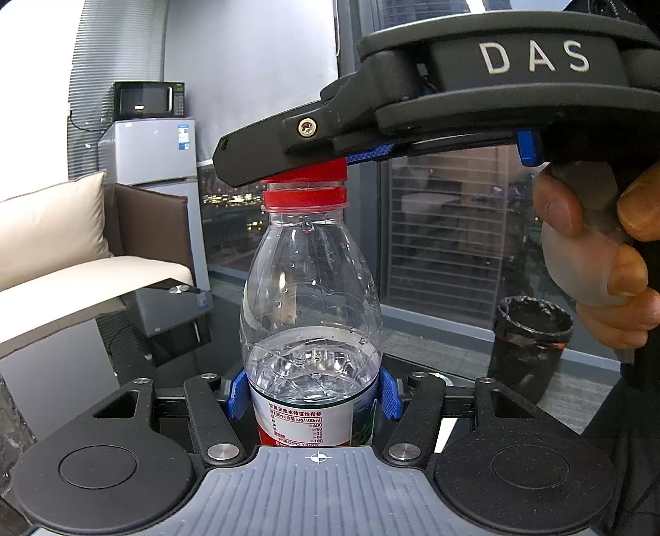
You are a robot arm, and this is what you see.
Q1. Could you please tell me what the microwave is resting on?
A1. The microwave is on top of the refrigerator.

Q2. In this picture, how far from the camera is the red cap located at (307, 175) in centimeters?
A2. 9.8 centimetres.

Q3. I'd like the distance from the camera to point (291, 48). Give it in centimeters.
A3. 107.3 centimetres.

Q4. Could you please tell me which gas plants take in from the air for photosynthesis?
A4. Plants take in carbon dioxide for photosynthesis.

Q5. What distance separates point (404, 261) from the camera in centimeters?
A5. 125.0 centimetres.

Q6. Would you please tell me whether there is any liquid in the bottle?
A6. Yes, there is.

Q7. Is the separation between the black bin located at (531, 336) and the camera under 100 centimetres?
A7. Yes.

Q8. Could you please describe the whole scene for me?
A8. A gripper with blue inner pads is around a partly filled clear bottle on a dark, glossy table, while a hand holds another black device marked DAS above it. Behind them are a cream and brown sofa, a small refrigerator and large windows with blinds. A dark bin stands on the floor to the right.

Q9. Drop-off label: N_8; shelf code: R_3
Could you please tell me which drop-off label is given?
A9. The drop-off label is N_8.

